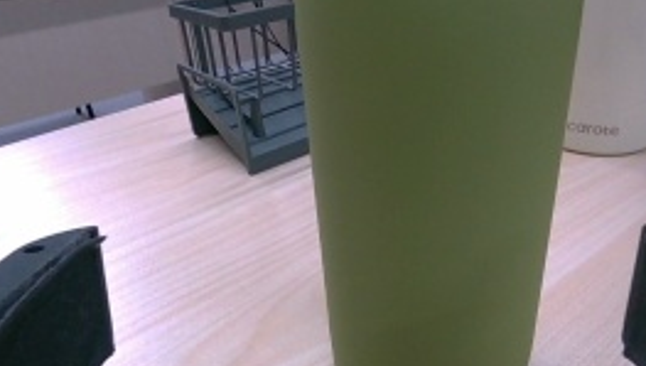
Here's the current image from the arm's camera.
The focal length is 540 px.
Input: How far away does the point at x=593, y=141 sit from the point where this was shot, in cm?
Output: The estimated depth of the point at x=593, y=141 from the camera is 34 cm.
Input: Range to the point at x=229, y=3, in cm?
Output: The point at x=229, y=3 lies at roughly 40 cm from the camera.
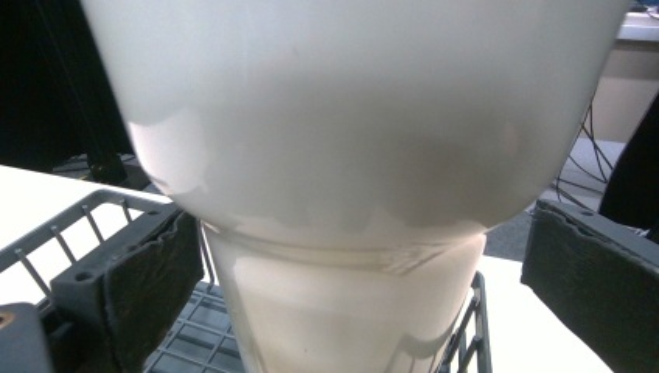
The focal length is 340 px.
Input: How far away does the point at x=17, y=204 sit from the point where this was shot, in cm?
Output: The estimated depth of the point at x=17, y=204 from the camera is 36 cm.
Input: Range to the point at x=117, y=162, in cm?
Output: The point at x=117, y=162 lies at roughly 134 cm from the camera.
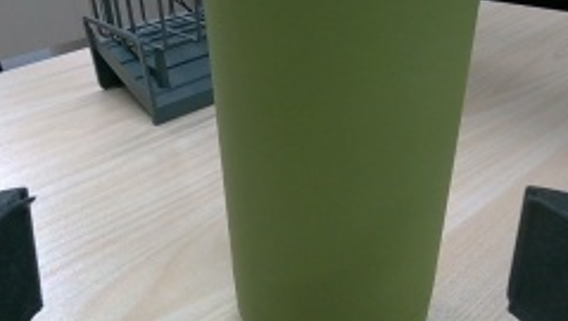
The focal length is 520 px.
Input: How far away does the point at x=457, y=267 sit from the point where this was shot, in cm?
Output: The estimated depth of the point at x=457, y=267 from the camera is 22 cm.
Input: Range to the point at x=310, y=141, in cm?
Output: The point at x=310, y=141 lies at roughly 13 cm from the camera.
